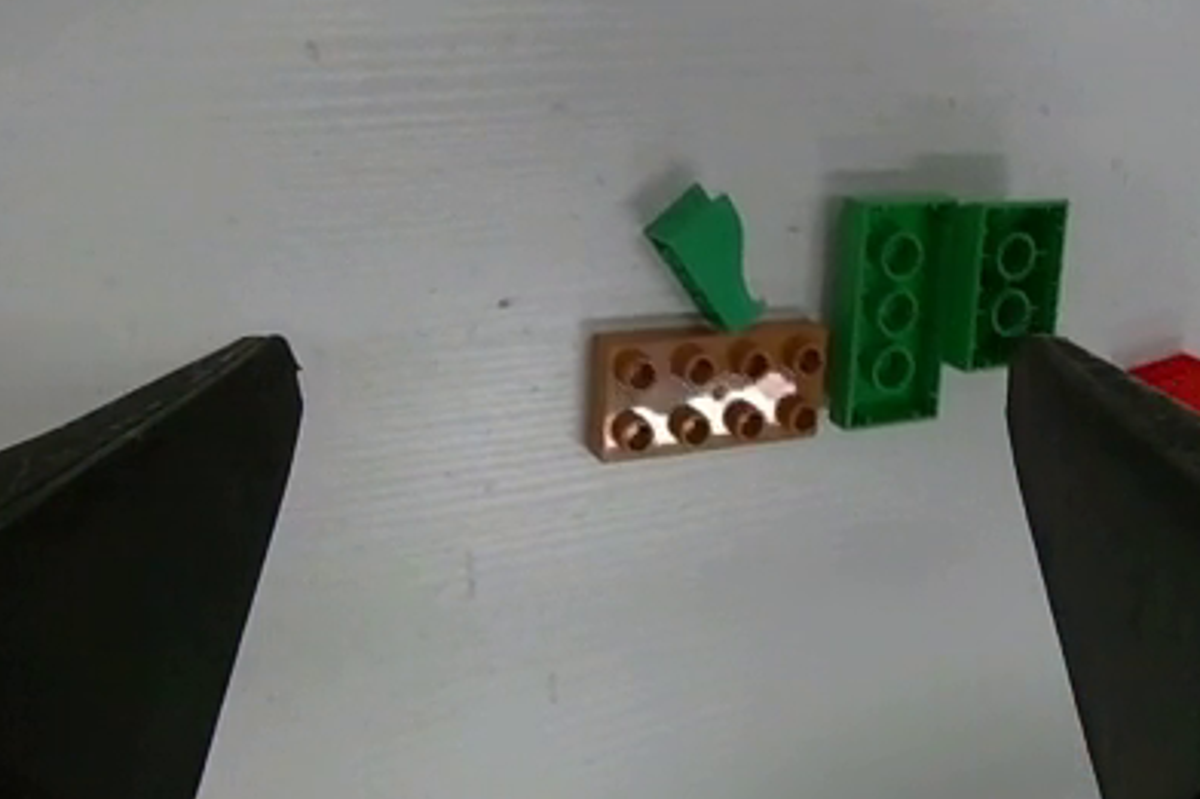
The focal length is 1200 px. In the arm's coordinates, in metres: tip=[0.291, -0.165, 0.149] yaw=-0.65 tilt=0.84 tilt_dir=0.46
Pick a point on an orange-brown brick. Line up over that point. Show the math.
Orange-brown brick: pixel (705, 390)
Spot straight below the gripper: (400, 219)
Error right in the picture ≈ 0.073 m
Error up in the picture ≈ -0.049 m
Picture right, in the arm's axes = (cos(yaw), sin(yaw)) = (cos(-0.65), sin(-0.65)) = (0.796, -0.605)
Picture up, in the arm's axes = (-sin(yaw), cos(yaw)) = (0.605, 0.796)
Move = error right · picture right + error up · picture up = 0.073 · (0.796, -0.605) + (-0.049) · (0.605, 0.796) = (0.028, -0.083) m
Goal = tip + move = (0.291, -0.165) + (0.028, -0.083) = (0.319, -0.248) m
Distance to move = √(0.028² + (-0.083)²) = 0.088 m
Lined up before the move (within 0.02 m)? 0.088 ≥ 0.02, so no
